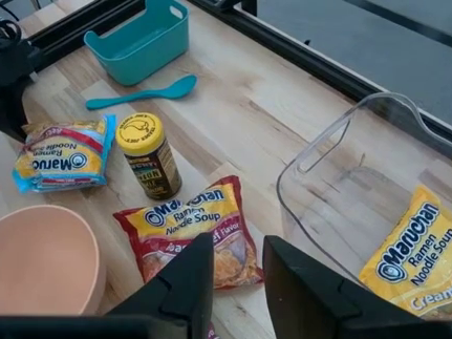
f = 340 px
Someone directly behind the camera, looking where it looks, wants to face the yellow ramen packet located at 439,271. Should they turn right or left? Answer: Right.
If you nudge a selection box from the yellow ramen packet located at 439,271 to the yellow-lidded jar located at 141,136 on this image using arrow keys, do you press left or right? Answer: Left.
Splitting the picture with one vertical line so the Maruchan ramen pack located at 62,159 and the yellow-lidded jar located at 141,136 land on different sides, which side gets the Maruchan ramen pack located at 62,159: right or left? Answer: Left.
